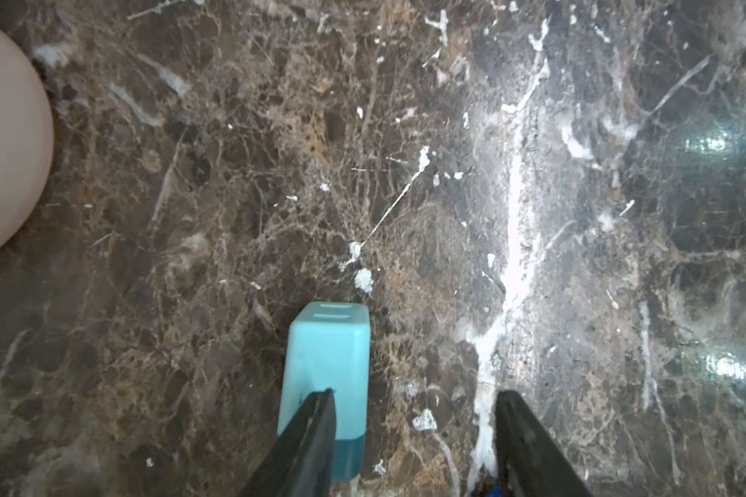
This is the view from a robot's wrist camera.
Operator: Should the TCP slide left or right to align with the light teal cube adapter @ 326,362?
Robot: left
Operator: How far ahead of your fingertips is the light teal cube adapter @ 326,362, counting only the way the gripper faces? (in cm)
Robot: around 1.3 centimeters
